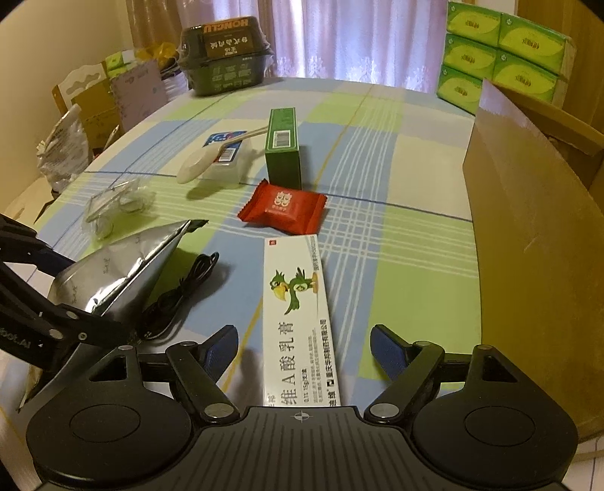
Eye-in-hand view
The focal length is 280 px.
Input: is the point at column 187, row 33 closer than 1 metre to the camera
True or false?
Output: True.
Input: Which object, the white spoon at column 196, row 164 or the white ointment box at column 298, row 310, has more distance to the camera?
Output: The white spoon.
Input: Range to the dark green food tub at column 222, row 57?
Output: 0.459 metres.
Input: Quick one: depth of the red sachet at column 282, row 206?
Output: 0.243 metres.
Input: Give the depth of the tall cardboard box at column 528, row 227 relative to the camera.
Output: 0.125 metres.
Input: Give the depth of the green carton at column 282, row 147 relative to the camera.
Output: 0.239 metres.
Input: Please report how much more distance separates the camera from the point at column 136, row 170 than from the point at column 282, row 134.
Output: 0.089 metres.
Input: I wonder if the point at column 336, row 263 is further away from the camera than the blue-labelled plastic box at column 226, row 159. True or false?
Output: False.
